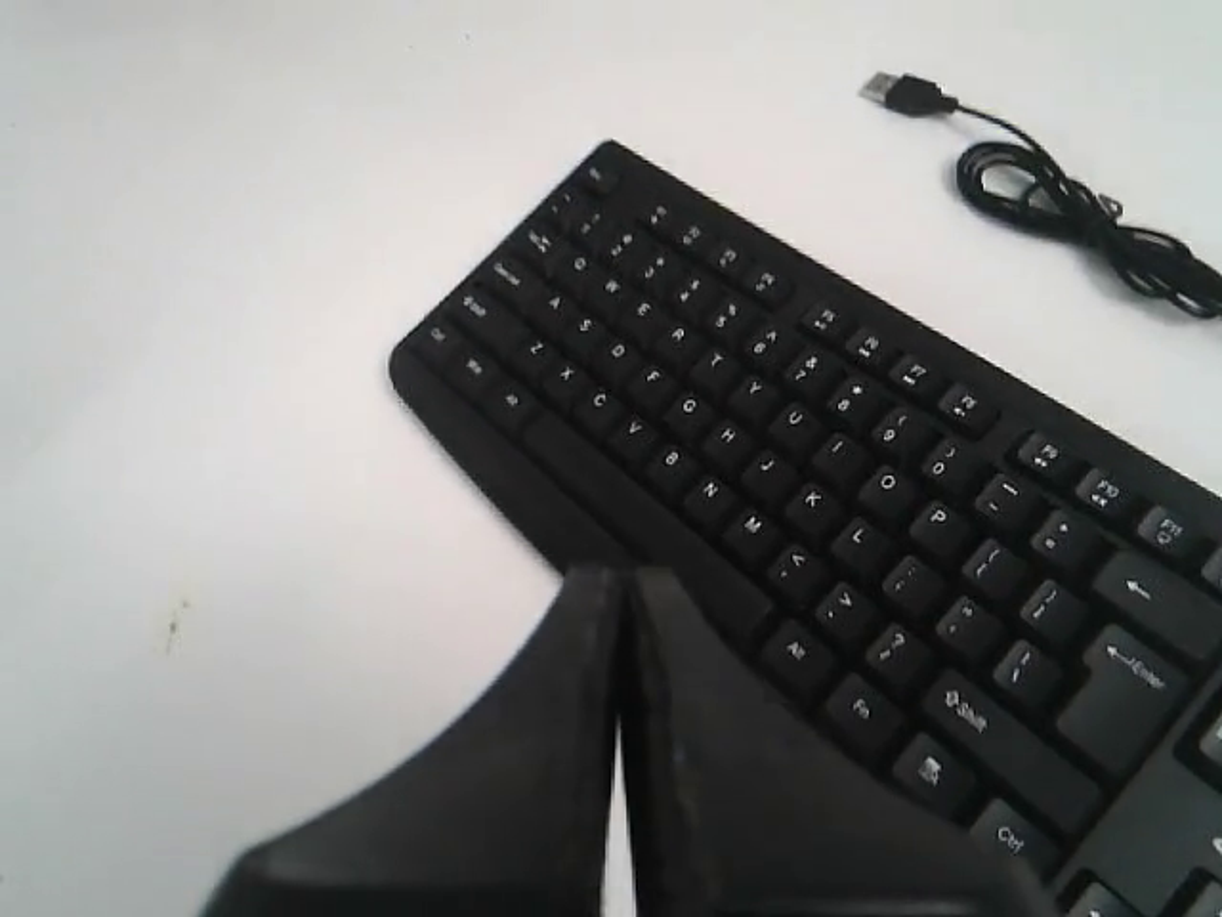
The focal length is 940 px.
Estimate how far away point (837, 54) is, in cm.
42.7
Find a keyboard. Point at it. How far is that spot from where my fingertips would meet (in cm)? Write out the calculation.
Where the fingertips would meet: at (622, 684), depth ~ 12.0 cm
Keyboard: at (965, 577), depth ~ 28.2 cm
Forward = object depth - fingertip depth = 28.2 - 12.0 = 16.2 cm
Right of the fingertips ~ 10.4 cm
Down from the fingertips ~ 1.3 cm
Total distance = sqrt(forward**2 + right**2 + down**2) = sqrt(16.2**2 + 10.4**2 + 1.3**2) = 19.3 cm
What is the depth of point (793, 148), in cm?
40.8
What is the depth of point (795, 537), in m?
0.305
